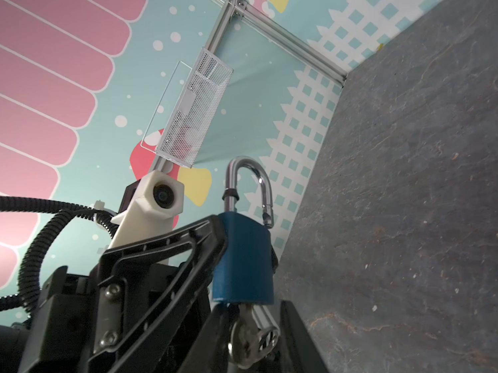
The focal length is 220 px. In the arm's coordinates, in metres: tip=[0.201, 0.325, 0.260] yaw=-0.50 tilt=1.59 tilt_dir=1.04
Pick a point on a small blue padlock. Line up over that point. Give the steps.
Small blue padlock: at (242, 281)
Spot straight below the gripper: (252, 318)
Error right in the picture ≈ 0.011 m (measured parallel to the ground, though from here the point appears left of the landing spot)
Error up in the picture ≈ 0.005 m
Picture right, in the arm's axes = (cos(yaw), sin(yaw)) = (cos(-0.50), sin(-0.50)) = (0.878, -0.479)
Picture up, in the arm's axes = (-sin(yaw), cos(yaw)) = (0.479, 0.878)
Move = error right × picture right + error up × picture up = 0.011 × (0.878, -0.479) + 0.005 × (0.479, 0.878) = (0.012, -0.001) m
Goal = tip + move = (0.201, 0.325) + (0.012, -0.001) = (0.213, 0.324) m
Length of the move = √(0.012² + (-0.001)²) = 0.012 m
Already lined up (within 0.02 m)? 0.012 < 0.02, so yes
